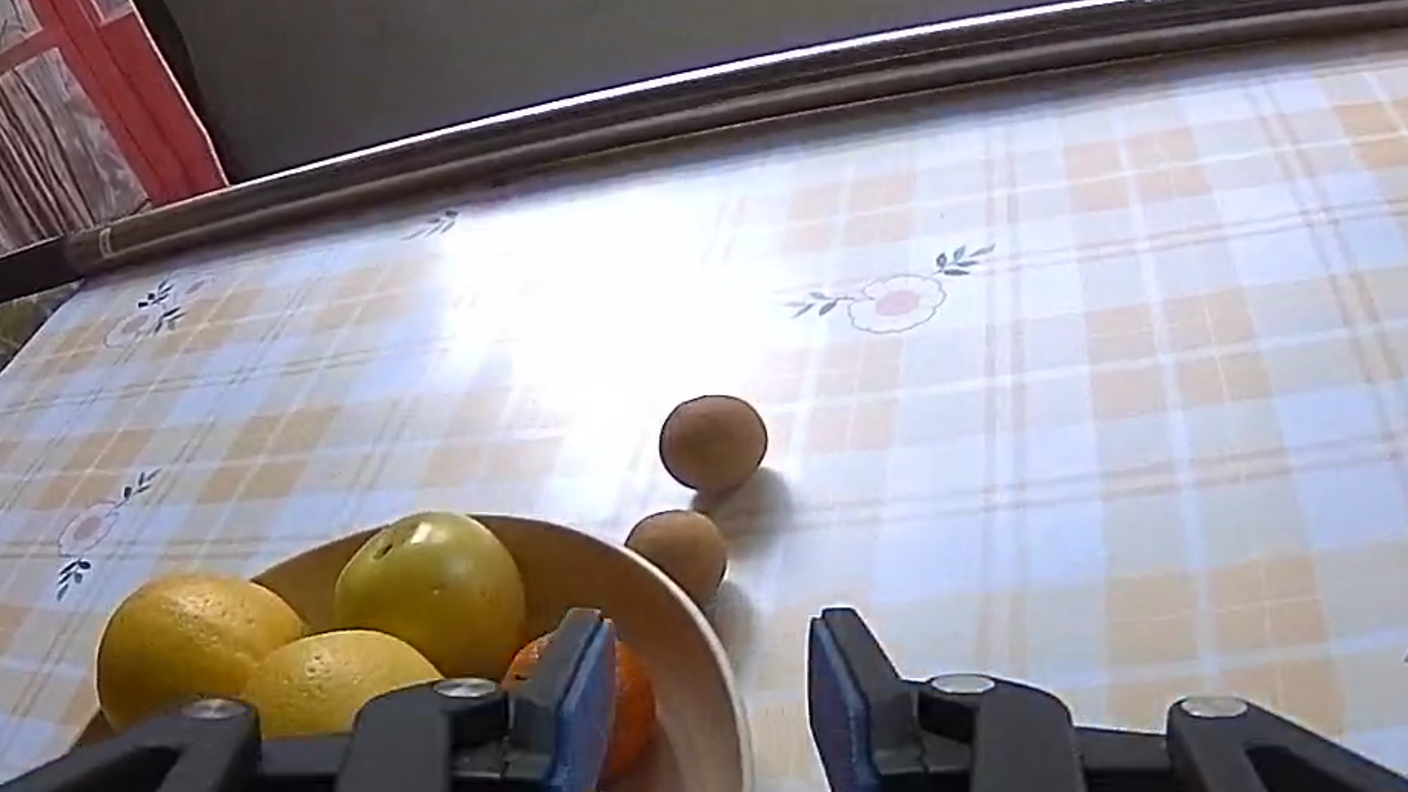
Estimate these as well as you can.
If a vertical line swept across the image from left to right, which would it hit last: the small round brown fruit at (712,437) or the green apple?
the small round brown fruit
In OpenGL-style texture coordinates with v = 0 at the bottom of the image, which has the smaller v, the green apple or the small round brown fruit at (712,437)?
the green apple
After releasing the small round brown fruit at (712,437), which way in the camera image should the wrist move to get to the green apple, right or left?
left
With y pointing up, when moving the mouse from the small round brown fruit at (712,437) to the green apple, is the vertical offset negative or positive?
negative
